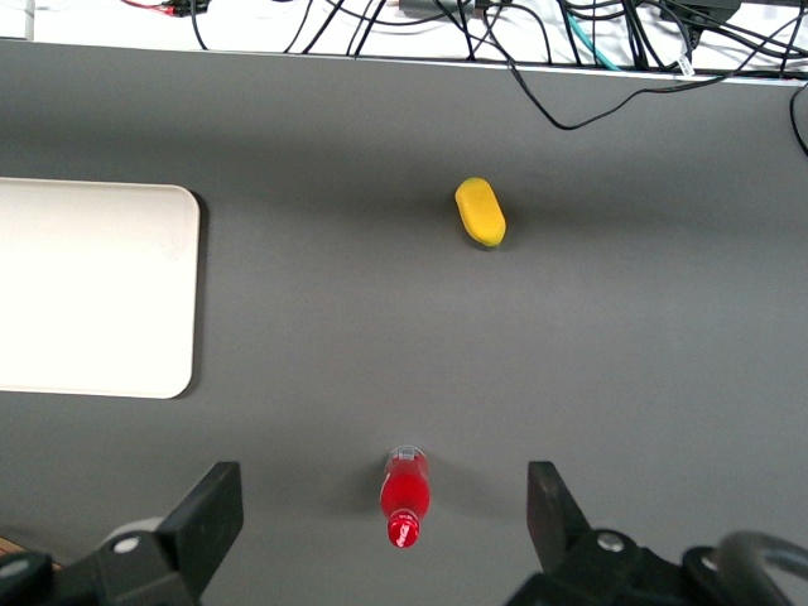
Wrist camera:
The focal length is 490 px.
fingertips to the bottle, full move in tool frame pls
Round it.
Answer:
right by 0 inches / down by 7 inches / forward by 12 inches
